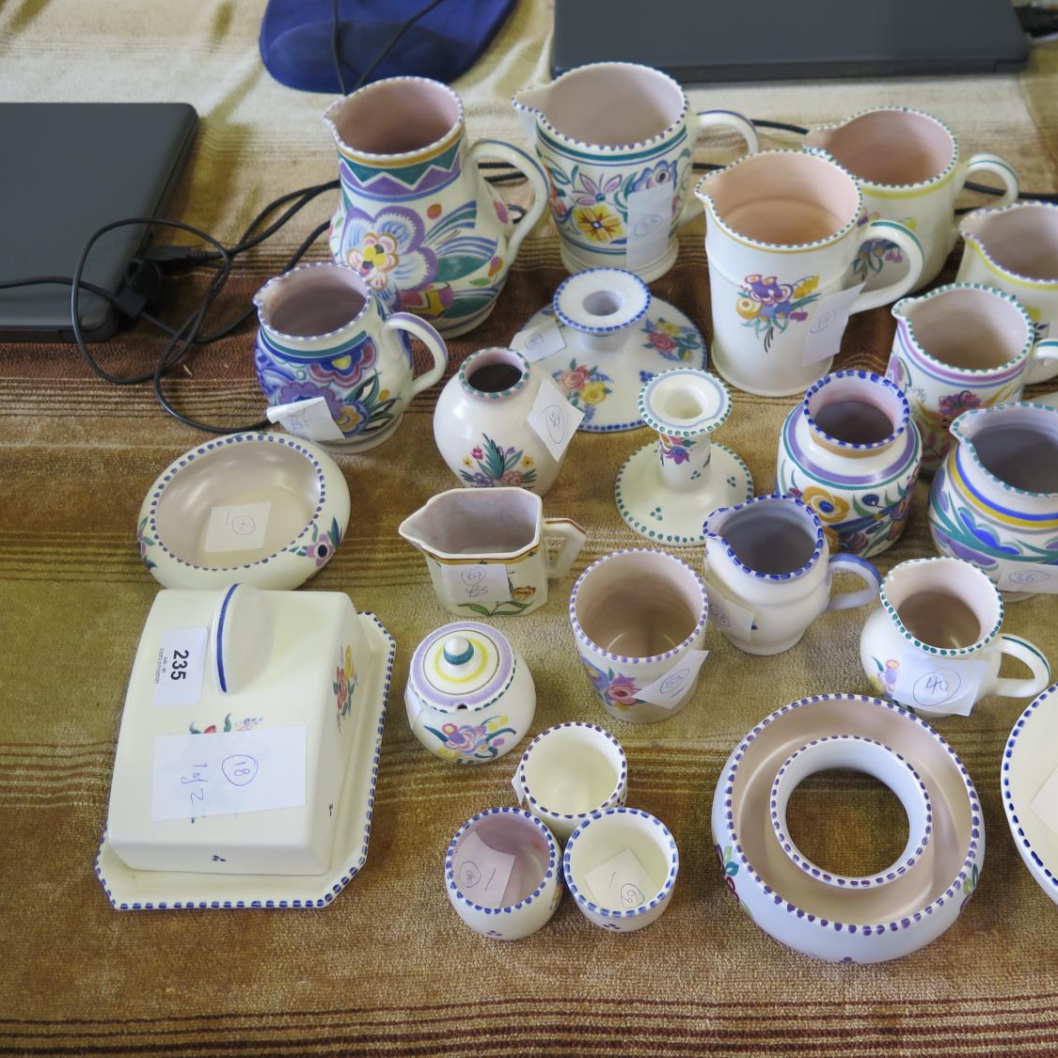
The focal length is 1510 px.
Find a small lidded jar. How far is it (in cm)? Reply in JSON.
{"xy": [468, 693], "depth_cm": 74.2}
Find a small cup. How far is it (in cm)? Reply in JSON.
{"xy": [640, 632], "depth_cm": 81.8}
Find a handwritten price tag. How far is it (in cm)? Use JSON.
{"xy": [228, 773], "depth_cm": 73.2}
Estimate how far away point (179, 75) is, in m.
1.169
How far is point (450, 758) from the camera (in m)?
0.784
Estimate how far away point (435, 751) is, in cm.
78.4
